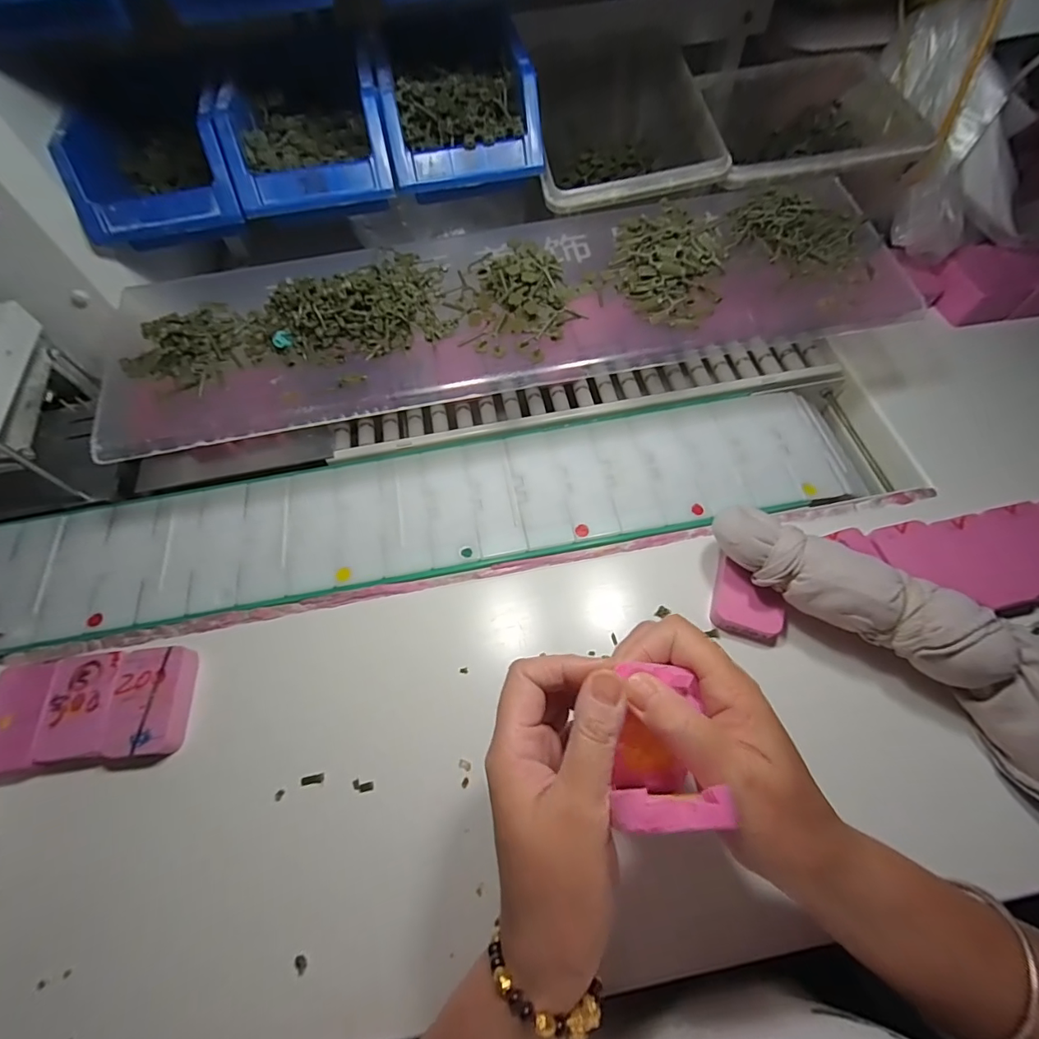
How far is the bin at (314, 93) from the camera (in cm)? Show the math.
Opposite edges: (283, 49), (314, 212)
Actual size ≈ 14.2 cm
Size in the image = √((314 - 283)² + (212 - 49)²) = 166 px
Focal length ≈ 490 px
Depth = focal length × actual size / size in the image = 490 × 14.2 / 166 = 41.9 cm
